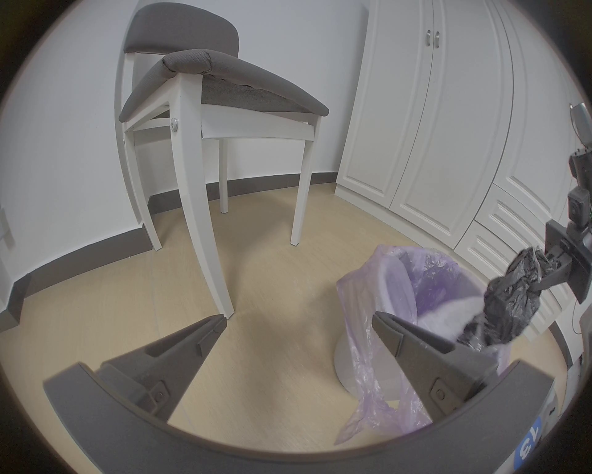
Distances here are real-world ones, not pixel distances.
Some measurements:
[request] Distance of pixel <322, 233> relative to pixel <315, 200>? Roughly is fine.
[reply] Roughly 348 mm.
[request] which is deeper pixel <322, 233> or pixel <219, 355>
[reply] That would be pixel <322, 233>.
[request] Which is nearer in depth, pixel <300, 346> or pixel <239, 166>?
[reply] It looks like pixel <300, 346> is nearer.
[request] Tell me the distance from the viewpoint to pixel <247, 263>. Roughly is fine.
[reply] Approximately 475 mm.
[request] I'm wondering how far pixel <219, 355> is from pixel <300, 346>. Roughly is fine.
[reply] Estimated: 172 mm.
[request] Give the depth of pixel <253, 381> relative to the camera. Roughly is fine.
[reply] Roughly 233 mm.
[request] How far would I have to move to get from pixel <247, 263> to pixel <253, 381> in a straight line? Roughly is fine.
[reply] Roughly 317 mm in a straight line.
